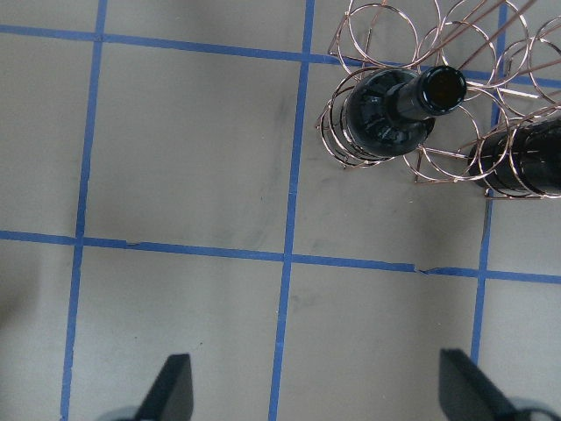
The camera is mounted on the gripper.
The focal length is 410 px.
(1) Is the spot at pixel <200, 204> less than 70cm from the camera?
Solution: Yes
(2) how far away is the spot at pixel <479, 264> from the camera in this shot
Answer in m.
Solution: 0.487m
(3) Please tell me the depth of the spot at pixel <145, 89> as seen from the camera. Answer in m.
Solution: 0.471m
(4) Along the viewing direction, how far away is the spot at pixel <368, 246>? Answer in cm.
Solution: 48.2cm
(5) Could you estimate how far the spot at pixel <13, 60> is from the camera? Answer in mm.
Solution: 465mm
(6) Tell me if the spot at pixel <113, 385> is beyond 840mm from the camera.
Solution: No
